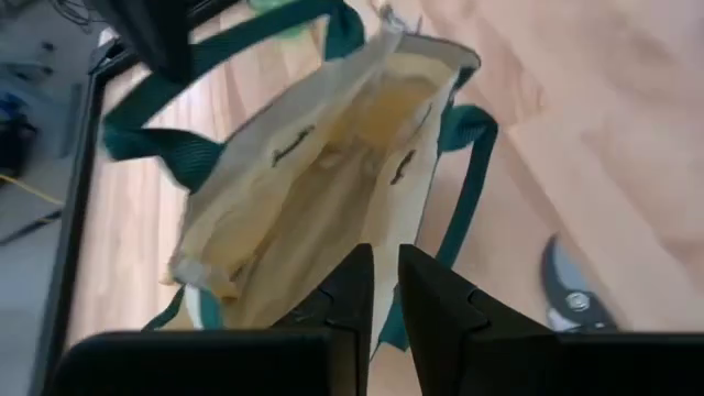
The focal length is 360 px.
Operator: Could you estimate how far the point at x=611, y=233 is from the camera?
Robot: It's about 24 centimeters away.
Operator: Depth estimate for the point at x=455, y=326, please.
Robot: I'd estimate 6 centimeters.
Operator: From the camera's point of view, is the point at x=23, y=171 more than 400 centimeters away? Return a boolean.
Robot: False
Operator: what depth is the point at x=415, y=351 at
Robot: I'd estimate 9 centimeters.
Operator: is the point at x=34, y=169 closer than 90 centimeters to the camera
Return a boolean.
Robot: False
